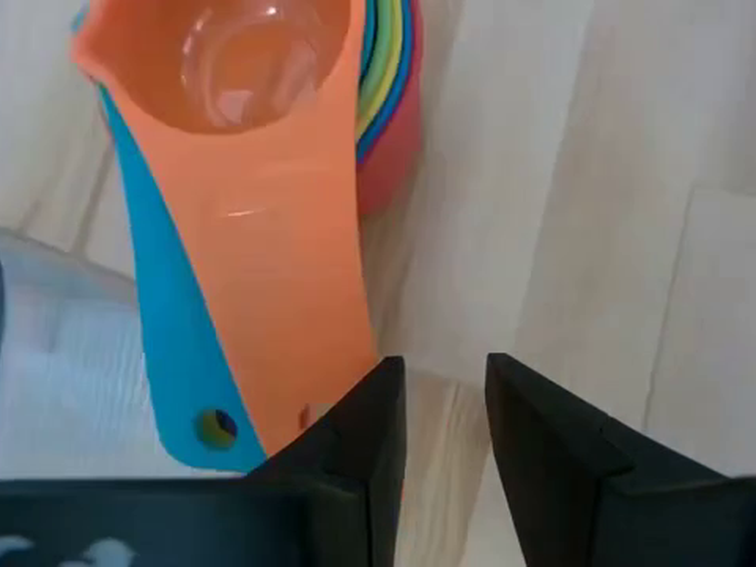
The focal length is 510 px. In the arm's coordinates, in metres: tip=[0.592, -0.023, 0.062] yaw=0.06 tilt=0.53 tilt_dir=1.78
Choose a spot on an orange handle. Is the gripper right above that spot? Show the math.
Orange handle: pixel (337, 370)
Going straight down, the gripper lands at: (445, 377)
Error right in the picture ≈ -0.022 m
Error up in the picture ≈ 0.001 m
Picture right, in the arm's axes = (cos(yaw), sin(yaw)) = (cos(0.06), sin(0.06)) = (0.998, 0.060)
Picture up, in the arm's axes = (-sin(yaw), cos(yaw)) = (-0.060, 0.998)
Move = error right * picture right + error up * picture up = -0.022 * (0.998, 0.060) + 0.001 * (-0.060, 0.998) = (-0.022, 0.000) m
New position = tip + move = (0.592, -0.023) + (-0.022, 0.000) = (0.570, -0.023) m
Distance to move = sqrt((-0.022)^2 + 0.000^2) = 0.022 m
Lined up (within 0.02 m)? 0.022 >= 0.02, so no
